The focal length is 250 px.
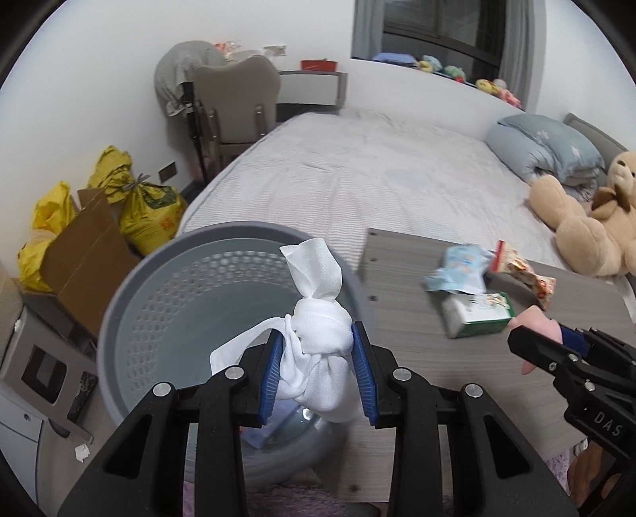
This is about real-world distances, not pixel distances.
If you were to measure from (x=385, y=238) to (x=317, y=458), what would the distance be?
265mm

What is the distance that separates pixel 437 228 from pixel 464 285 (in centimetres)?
32.7

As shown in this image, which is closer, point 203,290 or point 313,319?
point 313,319

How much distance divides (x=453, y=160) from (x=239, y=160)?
0.862 meters

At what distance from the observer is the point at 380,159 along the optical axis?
29.29 inches

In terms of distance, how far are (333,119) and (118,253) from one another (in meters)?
1.211

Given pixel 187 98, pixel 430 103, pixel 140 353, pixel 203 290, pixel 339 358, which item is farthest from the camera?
pixel 430 103

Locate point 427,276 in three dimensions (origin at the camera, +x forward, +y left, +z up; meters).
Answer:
(0.268, -0.128, -0.012)

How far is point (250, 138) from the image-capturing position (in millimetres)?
1108

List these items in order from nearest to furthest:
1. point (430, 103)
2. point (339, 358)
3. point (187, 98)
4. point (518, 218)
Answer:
1. point (339, 358)
2. point (518, 218)
3. point (187, 98)
4. point (430, 103)

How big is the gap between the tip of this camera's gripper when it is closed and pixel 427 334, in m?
0.141

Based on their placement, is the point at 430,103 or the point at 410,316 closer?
the point at 410,316

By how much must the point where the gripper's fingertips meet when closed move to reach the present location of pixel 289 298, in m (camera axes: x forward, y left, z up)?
(0.189, 0.037, -0.007)

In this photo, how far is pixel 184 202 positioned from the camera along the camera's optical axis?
1110 mm

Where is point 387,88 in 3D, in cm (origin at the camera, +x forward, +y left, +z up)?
(128.7, -46.8, 120.4)

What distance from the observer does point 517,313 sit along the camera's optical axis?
9.04 inches

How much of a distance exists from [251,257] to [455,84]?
5.993 ft

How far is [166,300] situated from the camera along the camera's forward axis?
0.261 meters

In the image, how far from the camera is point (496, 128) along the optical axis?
42.81 inches

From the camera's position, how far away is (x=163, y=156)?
46.02 inches

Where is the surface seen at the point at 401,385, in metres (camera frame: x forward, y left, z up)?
(0.070, -0.027, -0.039)

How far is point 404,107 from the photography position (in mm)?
1350

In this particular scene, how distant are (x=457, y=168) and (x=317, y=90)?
837 millimetres

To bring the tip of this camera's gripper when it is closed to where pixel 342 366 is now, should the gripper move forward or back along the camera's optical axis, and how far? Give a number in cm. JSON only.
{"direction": "back", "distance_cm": 2.4}

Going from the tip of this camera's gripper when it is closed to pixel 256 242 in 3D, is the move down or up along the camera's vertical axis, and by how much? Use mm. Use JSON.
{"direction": "up", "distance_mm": 63}

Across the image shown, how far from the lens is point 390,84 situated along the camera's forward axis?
1256 mm

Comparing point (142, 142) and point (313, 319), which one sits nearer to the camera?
point (313, 319)
